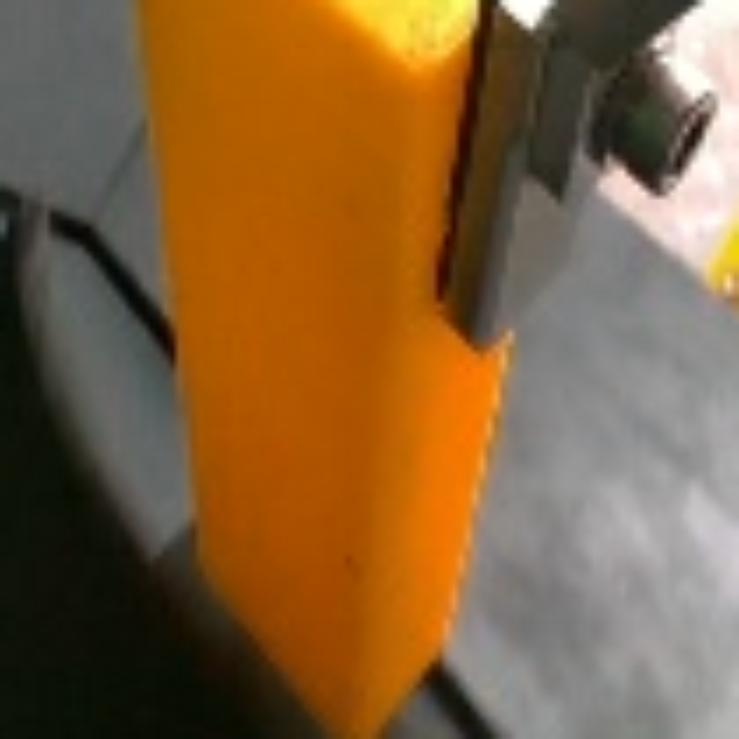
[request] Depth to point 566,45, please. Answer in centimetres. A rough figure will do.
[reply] 10 cm
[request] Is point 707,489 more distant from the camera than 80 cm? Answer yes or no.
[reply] no
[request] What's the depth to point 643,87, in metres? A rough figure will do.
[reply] 0.10 m
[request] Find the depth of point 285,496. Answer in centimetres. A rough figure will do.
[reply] 17 cm
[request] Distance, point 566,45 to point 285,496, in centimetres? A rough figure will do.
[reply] 9 cm
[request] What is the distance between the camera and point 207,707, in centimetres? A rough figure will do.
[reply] 16 cm
